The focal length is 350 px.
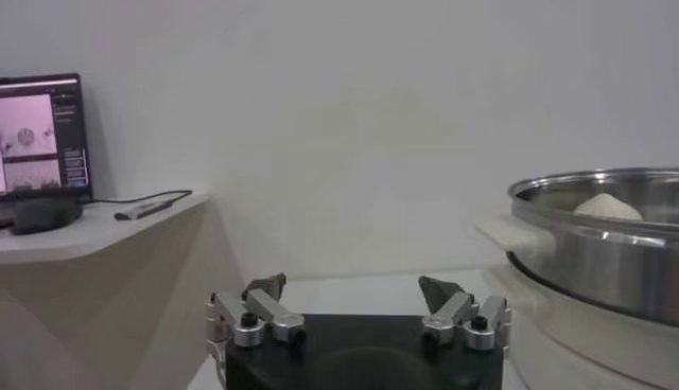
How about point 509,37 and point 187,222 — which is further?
point 187,222

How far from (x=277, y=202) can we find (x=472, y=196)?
0.395 metres

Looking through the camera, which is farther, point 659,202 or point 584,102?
point 584,102

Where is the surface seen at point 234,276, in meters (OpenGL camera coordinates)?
(-0.230, -0.173, -0.756)

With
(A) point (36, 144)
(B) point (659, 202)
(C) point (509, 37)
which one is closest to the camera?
(B) point (659, 202)

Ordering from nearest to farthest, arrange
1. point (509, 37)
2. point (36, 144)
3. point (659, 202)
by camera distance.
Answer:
point (659, 202) → point (509, 37) → point (36, 144)

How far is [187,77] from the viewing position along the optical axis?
27.10 inches

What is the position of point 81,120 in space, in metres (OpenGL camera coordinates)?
(-0.522, 0.153, -0.694)

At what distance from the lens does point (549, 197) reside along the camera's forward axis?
44.3cm

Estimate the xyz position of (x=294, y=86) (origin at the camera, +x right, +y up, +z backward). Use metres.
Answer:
(-0.091, 0.214, -0.680)

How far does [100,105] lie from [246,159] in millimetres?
321

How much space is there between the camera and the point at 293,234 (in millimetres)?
731

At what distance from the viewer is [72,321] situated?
0.796m

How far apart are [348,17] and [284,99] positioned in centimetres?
19.4

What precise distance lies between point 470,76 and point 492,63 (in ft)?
0.155

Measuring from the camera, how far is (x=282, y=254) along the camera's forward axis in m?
0.740

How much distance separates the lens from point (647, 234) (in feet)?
0.824

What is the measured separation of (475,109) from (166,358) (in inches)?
34.21

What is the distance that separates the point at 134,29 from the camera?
67.9 centimetres

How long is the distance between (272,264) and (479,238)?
0.433 metres

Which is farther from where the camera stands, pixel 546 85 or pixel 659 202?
pixel 546 85

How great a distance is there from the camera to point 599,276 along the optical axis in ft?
0.916

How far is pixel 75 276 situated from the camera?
775 mm
